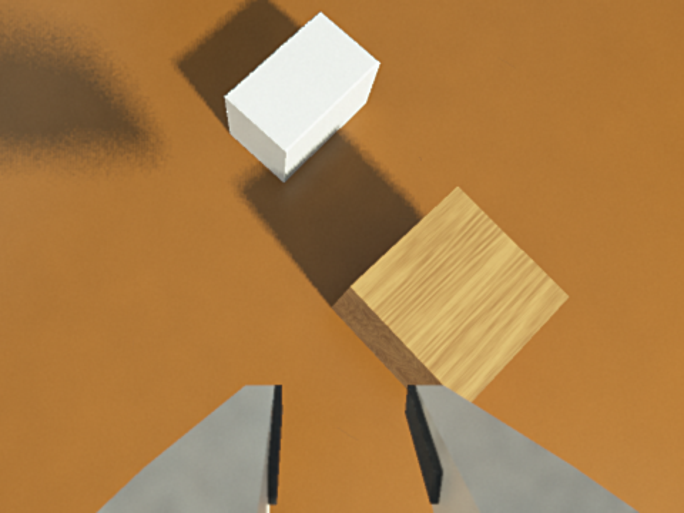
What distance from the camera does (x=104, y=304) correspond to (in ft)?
0.762

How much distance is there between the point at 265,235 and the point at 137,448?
0.362ft

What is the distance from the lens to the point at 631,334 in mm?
265

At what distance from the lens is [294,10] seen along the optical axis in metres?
0.281

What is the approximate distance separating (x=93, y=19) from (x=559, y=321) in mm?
282

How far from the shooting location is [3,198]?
237mm

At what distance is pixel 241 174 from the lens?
0.839ft

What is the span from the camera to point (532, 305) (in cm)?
19.8

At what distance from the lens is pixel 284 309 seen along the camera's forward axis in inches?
9.58

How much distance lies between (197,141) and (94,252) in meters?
0.073

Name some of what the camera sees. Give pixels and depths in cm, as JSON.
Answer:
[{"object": "block", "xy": [301, 96], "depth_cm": 22.8}]

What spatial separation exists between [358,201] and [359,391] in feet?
0.301

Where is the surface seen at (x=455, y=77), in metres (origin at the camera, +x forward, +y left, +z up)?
(0.285, -0.061, 0.097)

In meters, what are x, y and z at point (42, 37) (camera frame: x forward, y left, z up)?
(0.258, 0.153, 0.112)

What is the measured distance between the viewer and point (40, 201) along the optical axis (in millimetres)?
239
